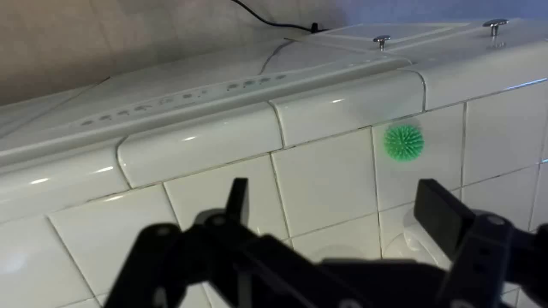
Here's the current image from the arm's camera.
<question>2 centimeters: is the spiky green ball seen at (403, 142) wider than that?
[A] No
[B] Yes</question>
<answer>[B]</answer>
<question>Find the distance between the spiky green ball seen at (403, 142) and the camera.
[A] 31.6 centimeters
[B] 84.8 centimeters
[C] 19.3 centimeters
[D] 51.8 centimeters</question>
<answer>[A]</answer>
